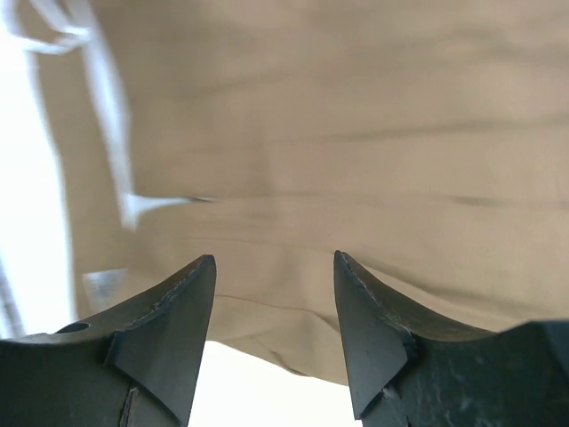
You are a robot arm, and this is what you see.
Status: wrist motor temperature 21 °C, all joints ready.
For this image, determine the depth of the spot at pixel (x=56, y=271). 26.8 centimeters
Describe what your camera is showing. A creased piece of tan fabric with pale strips along its left side lies on a white surface, with two black gripper fingers at the bottom of the view.
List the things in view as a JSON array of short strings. ["tan fabric", "pale strips", "white surface", "two black gripper fingers"]
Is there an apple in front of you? No, there isn't.
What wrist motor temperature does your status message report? The wrist motor temperature is 21 °C.
